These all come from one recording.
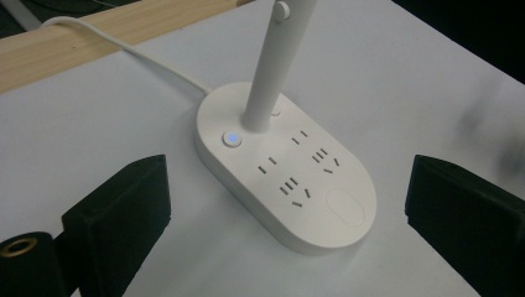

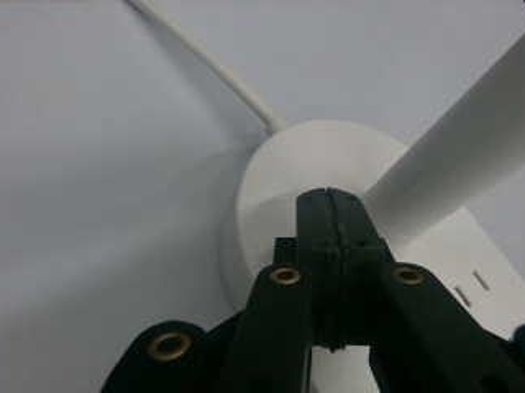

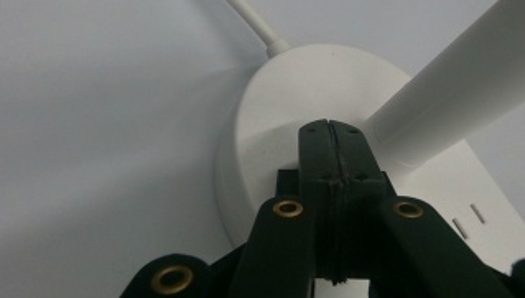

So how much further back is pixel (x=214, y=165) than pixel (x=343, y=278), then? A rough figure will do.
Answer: 2 inches.
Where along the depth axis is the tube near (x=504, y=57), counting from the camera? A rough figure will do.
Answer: 3 inches.
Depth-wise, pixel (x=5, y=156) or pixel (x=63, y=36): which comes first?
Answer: Pixel (x=5, y=156).
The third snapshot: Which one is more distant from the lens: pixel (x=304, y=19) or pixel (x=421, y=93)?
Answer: Pixel (x=304, y=19).
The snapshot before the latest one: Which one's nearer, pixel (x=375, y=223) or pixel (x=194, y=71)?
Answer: Pixel (x=375, y=223).
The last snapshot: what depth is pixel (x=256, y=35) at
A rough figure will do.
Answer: 7 inches.
